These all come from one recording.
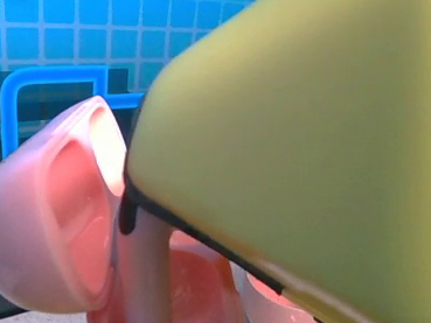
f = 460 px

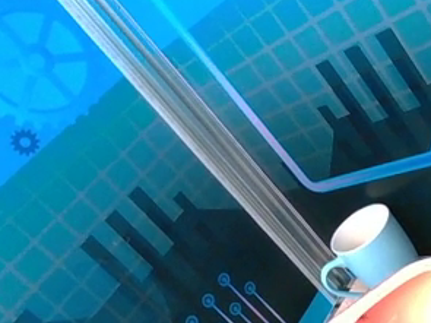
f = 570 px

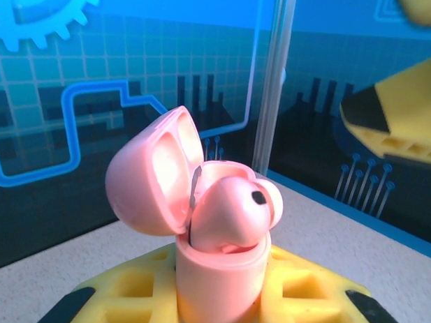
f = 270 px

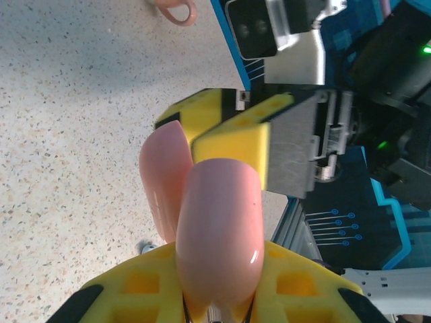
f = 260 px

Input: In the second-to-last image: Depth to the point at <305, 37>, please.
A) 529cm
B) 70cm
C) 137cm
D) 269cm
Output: B
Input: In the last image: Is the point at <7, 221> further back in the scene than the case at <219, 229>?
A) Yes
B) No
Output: A
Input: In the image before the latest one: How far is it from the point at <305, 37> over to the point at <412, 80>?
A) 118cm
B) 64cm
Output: B
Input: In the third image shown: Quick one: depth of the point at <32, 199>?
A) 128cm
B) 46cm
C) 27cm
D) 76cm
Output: B
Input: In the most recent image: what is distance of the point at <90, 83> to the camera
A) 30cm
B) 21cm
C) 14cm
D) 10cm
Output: A
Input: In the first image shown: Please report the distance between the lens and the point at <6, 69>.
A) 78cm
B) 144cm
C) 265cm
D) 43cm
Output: D
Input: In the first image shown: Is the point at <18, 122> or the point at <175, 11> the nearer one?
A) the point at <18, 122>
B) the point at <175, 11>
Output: A
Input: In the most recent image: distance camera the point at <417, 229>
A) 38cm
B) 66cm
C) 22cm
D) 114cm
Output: B
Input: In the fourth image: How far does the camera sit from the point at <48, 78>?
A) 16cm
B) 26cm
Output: B
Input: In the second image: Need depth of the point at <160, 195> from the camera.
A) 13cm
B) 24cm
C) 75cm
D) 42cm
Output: C
